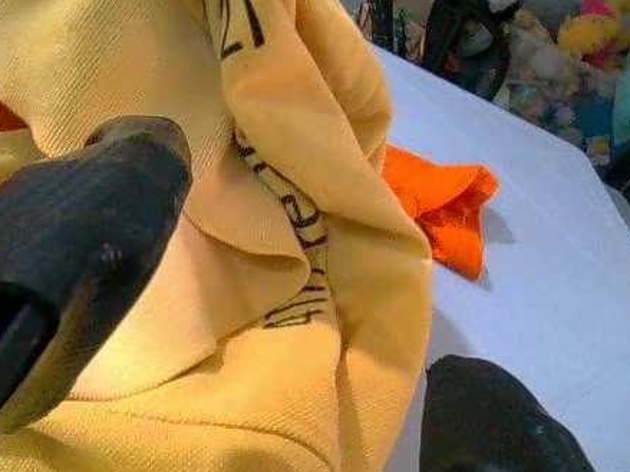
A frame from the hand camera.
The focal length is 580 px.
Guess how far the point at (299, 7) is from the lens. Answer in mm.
181 mm

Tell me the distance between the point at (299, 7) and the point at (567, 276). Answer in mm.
362 mm

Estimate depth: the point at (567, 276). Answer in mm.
465 mm

